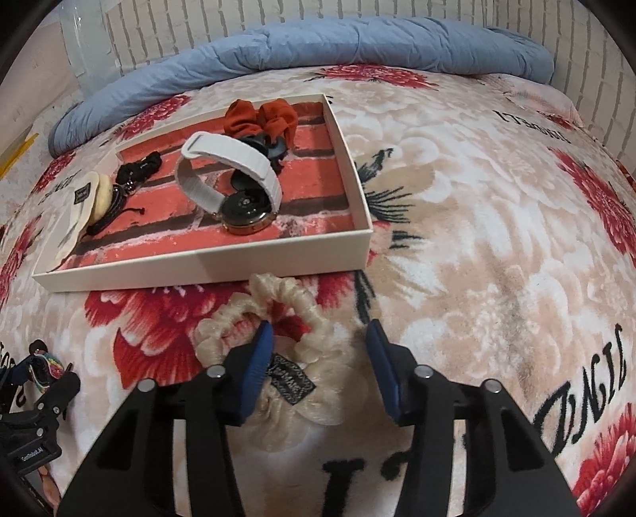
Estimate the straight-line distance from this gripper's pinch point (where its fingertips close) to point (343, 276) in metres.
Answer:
0.035

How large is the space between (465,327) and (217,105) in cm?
48.8

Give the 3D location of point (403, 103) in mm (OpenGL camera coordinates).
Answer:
(123, 230, -288)

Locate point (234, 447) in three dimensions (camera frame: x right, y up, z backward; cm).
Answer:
(-4.2, -9.2, -9.0)

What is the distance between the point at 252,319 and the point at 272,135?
15.7 centimetres

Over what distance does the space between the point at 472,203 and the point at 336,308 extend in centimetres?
14.1

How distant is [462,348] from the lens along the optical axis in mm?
111

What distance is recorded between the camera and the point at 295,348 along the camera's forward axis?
0.331 ft

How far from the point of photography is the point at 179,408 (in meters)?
0.063

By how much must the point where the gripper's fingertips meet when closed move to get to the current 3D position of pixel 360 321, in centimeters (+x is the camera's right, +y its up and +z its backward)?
(2.2, 0.4, 0.0)

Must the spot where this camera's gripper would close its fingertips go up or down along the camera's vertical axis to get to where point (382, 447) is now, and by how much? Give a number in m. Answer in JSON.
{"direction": "down", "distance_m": 0.050}

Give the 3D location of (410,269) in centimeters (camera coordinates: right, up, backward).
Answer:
(5.7, -0.6, -14.4)

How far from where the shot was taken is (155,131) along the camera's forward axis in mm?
251

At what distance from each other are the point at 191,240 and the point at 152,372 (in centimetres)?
9.8

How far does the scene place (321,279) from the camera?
0.478 ft

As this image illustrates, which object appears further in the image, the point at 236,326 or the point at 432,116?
the point at 432,116

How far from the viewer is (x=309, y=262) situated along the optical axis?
13.0cm

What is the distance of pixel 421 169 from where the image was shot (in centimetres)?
19.7

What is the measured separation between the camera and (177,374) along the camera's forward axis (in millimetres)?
110

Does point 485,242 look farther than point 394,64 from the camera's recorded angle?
No

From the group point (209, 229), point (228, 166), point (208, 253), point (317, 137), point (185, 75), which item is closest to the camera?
point (208, 253)

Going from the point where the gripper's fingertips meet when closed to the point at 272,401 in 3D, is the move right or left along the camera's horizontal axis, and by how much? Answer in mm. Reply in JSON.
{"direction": "left", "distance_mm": 21}

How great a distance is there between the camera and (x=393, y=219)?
168 mm

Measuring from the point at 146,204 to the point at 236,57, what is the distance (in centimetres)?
56.6

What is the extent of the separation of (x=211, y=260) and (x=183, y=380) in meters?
0.070

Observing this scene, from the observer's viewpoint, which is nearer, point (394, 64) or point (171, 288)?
point (171, 288)

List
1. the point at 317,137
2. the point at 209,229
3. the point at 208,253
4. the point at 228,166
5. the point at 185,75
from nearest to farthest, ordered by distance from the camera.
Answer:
the point at 208,253
the point at 209,229
the point at 228,166
the point at 317,137
the point at 185,75
